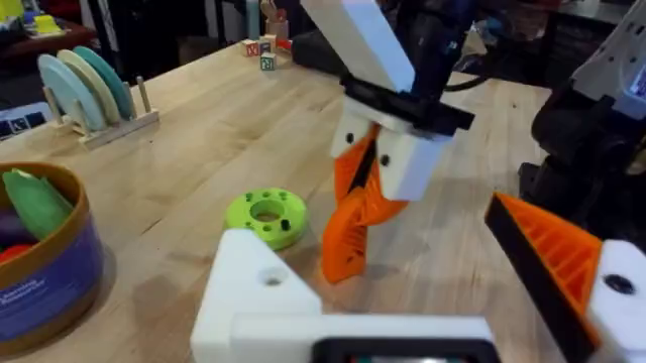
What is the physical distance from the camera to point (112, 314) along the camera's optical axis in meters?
0.32

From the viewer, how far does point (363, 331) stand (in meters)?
0.08

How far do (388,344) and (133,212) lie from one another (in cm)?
41.3

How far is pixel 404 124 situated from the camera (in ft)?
0.89

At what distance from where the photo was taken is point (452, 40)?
0.880 ft

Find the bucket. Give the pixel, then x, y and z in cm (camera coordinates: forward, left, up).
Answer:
(40,253), at (24.6, 18.7, -4.6)

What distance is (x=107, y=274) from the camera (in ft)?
1.15

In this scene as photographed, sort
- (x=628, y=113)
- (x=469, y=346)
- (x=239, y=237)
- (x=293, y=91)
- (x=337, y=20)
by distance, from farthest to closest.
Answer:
(x=293, y=91) → (x=628, y=113) → (x=337, y=20) → (x=239, y=237) → (x=469, y=346)

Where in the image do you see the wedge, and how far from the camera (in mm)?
[348,242], 334 mm

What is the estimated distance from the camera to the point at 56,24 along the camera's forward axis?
1325 millimetres

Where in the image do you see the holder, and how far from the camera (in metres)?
(119, 130), 0.553 metres

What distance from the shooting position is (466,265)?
38.7cm

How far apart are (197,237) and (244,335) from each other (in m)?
0.33

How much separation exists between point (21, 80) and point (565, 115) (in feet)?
5.20

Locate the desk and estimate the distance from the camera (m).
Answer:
(202, 132), 0.583 m

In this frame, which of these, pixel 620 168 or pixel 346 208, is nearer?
pixel 346 208

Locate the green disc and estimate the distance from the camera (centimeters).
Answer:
[264,214], 42.9 centimeters

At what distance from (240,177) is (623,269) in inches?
16.94

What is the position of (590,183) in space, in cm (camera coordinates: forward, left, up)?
(38.8, -28.6, 0.2)

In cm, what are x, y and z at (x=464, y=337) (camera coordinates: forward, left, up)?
(7.9, -3.1, -3.3)

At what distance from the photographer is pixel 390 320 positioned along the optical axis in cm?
8.4
